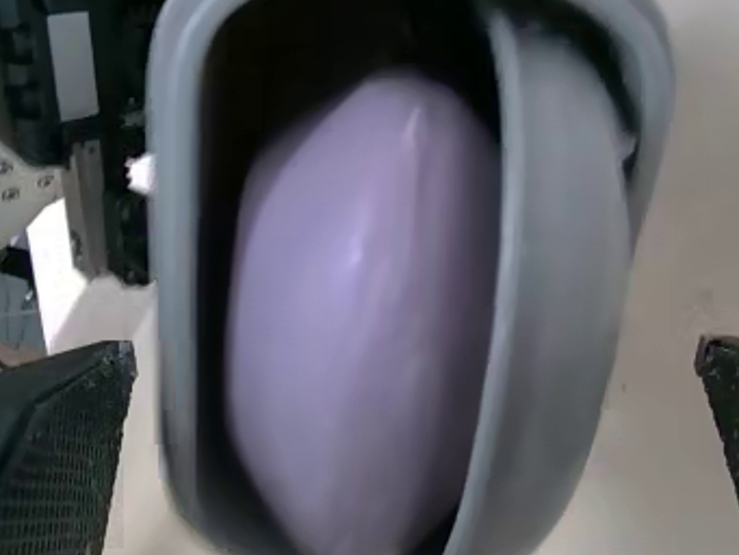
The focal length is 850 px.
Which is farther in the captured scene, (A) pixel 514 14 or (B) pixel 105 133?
(B) pixel 105 133

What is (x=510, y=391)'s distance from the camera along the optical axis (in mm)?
64

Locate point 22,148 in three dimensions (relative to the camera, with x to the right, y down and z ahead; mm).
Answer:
(-60, -22, 144)

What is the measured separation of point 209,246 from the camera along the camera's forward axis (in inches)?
3.03

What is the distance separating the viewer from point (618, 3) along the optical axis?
7.1 centimetres

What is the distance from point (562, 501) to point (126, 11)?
113 millimetres

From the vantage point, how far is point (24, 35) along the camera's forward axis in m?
0.136

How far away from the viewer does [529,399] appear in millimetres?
66

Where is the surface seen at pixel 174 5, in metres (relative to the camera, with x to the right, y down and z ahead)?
(-0.017, -0.024, 0.074)

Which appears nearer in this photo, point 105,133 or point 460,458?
point 460,458

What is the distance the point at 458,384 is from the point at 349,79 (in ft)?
0.093

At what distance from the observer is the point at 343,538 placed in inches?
2.68

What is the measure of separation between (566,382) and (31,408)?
4.5 centimetres

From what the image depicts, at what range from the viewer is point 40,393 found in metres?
0.074

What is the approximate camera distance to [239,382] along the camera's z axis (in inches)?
2.91

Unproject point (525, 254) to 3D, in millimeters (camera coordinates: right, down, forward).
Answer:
(12, -2, 63)

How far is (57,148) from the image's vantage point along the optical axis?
0.473 ft

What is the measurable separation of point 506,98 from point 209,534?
4.7 centimetres
